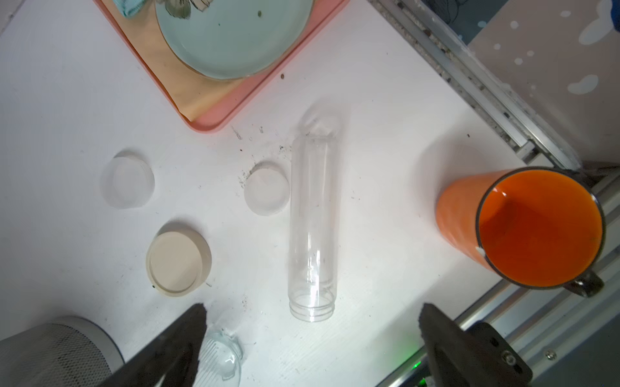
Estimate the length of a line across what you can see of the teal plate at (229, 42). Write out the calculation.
Real span ≈ 16.1 cm
Opposite edges: (165, 39), (295, 39)
Span in pixels = 295 - 165 = 130 px
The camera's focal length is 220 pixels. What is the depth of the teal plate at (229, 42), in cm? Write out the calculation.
Depth = focal length · real span / span in pixels = 220 · 16.1 / 130 = 27.2 cm
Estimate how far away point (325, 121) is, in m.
0.27
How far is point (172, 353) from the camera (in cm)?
7.8
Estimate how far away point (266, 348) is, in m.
0.28
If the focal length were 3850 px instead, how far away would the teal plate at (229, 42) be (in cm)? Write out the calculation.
Depth = focal length · real span / span in pixels = 3850 · 16.1 / 130 = 476.8 cm
